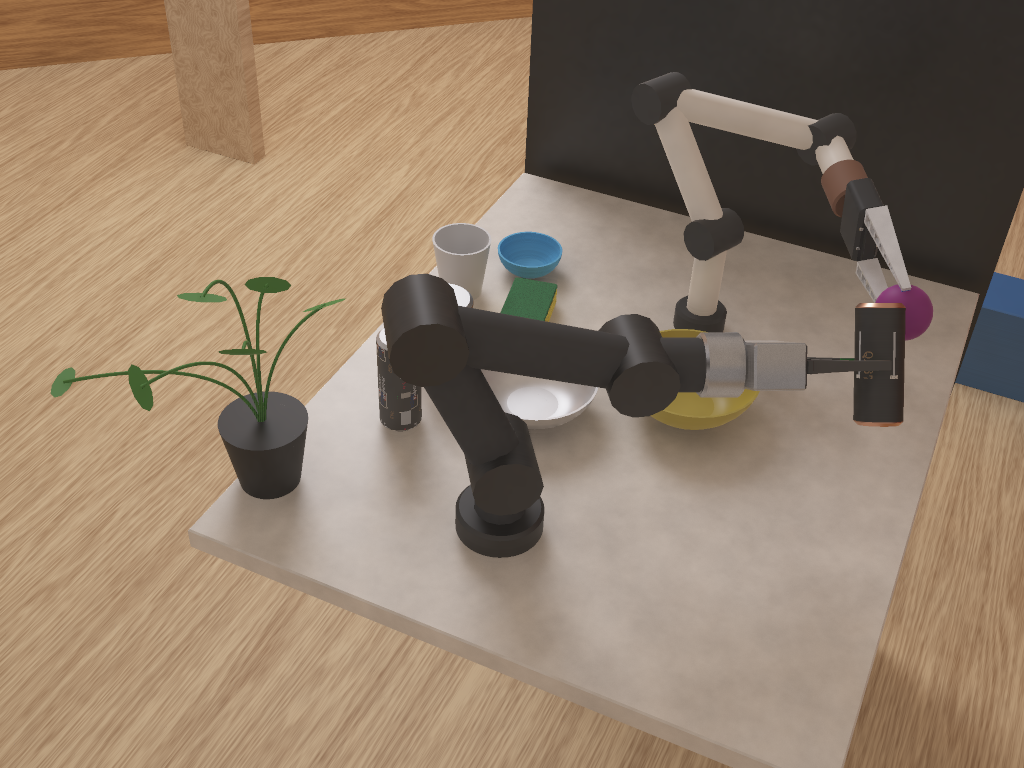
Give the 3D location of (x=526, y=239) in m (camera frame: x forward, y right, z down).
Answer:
(1.806, 0.022, -0.217)

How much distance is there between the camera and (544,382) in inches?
62.24

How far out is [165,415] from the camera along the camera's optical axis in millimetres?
2789

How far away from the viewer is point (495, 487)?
128.3cm

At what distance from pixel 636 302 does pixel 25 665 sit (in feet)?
4.46

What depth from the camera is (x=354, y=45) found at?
437.0 centimetres

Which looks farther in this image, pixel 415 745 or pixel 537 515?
pixel 415 745

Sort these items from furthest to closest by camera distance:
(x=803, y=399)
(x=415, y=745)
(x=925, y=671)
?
1. (x=925, y=671)
2. (x=415, y=745)
3. (x=803, y=399)

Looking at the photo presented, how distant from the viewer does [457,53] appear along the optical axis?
14.267 feet

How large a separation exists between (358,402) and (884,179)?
2.783 feet

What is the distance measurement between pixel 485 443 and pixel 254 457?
276mm

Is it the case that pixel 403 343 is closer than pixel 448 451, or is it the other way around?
pixel 403 343

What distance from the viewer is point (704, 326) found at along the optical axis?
164.9cm

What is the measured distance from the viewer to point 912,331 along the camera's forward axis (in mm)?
1378

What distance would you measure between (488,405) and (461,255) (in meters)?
0.46

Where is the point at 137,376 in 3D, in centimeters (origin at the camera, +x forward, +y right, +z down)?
(119.0, -37.1, -0.7)

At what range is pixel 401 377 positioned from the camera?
1.16 metres
